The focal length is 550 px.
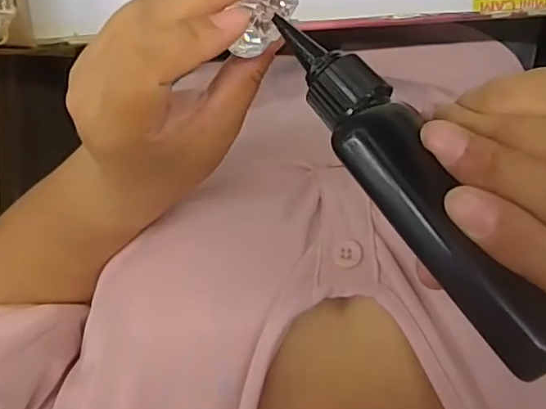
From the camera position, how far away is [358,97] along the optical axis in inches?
7.12

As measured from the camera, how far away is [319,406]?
257 millimetres

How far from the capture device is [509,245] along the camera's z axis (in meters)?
0.154

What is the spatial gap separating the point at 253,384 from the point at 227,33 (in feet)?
0.497

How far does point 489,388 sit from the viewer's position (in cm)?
24.5

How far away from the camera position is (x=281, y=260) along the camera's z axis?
0.947 ft

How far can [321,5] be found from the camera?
39.2 cm

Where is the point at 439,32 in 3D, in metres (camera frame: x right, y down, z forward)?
(0.165, -0.170, 0.508)

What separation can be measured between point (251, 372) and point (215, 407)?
0.78 inches

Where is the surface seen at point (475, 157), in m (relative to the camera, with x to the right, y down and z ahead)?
(0.062, -0.015, 0.163)

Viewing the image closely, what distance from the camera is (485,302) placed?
0.157 meters

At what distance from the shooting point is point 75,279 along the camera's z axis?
34.6cm

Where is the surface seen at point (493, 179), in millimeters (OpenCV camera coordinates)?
(66, -8, 160)

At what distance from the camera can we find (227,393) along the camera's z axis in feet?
0.832
